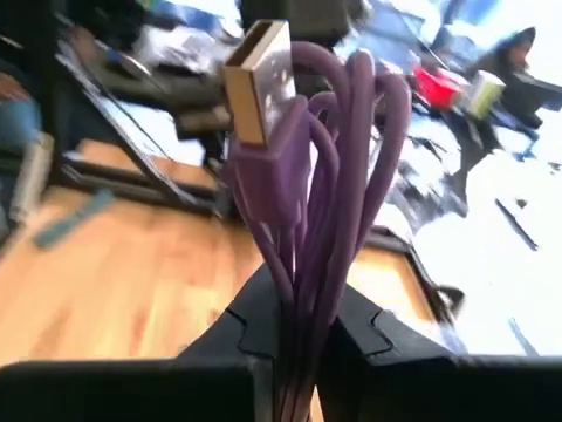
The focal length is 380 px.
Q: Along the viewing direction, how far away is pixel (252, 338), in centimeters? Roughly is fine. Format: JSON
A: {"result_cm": 6}
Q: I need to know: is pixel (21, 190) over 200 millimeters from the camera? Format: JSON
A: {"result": true}
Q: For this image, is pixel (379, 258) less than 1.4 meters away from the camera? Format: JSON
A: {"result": true}
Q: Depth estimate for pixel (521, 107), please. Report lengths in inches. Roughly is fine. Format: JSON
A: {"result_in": 98}
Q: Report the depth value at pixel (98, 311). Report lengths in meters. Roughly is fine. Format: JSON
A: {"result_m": 0.51}
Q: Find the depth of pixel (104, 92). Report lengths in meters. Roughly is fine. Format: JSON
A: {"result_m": 0.64}
